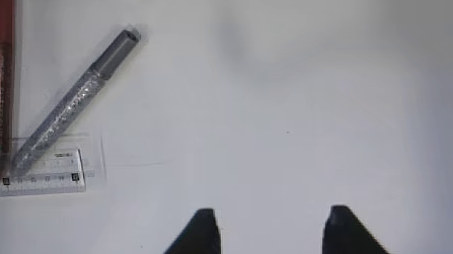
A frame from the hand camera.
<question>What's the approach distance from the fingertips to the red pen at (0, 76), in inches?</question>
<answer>8.4 in</answer>
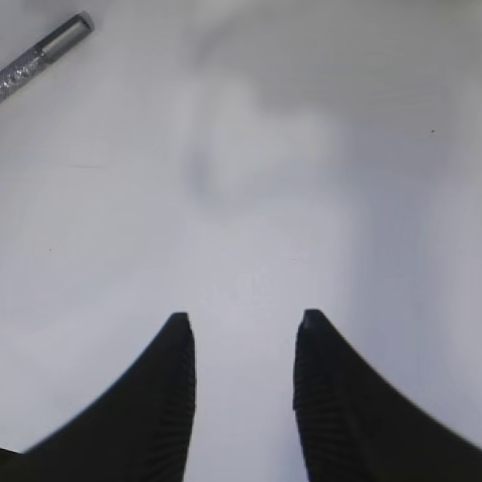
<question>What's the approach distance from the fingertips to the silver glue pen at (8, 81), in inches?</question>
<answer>8.5 in</answer>
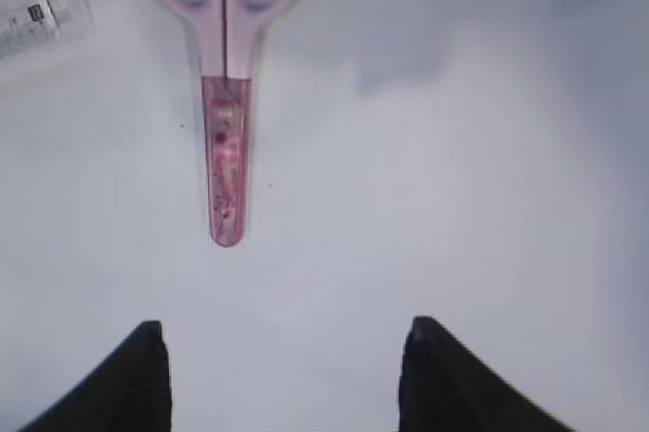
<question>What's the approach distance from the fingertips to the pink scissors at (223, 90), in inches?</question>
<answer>4.7 in</answer>
